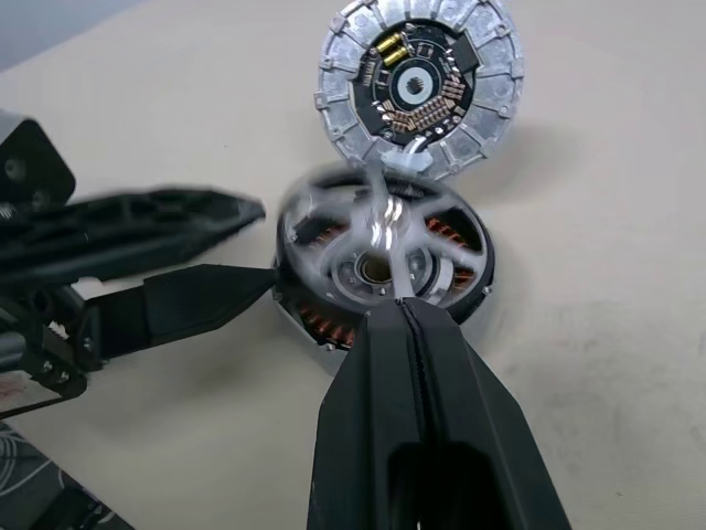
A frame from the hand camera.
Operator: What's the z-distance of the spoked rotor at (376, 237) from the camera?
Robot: Its depth is about 15.0 centimeters.
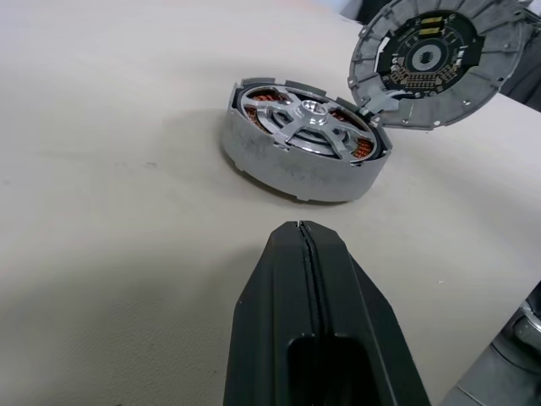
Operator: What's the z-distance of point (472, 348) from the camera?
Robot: Its depth is about 12.2 centimeters.
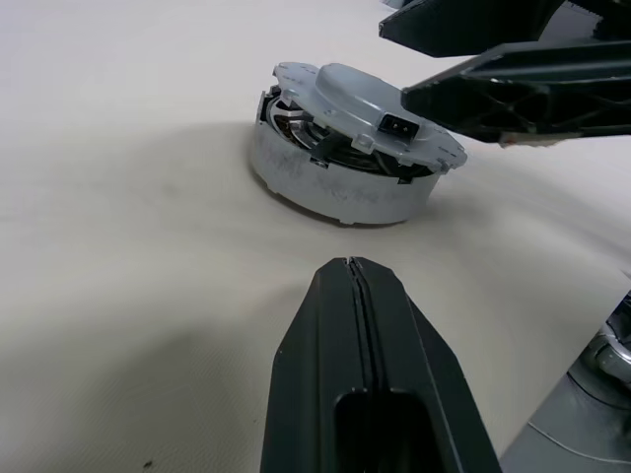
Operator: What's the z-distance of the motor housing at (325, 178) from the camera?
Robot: Its depth is about 15.6 centimeters.
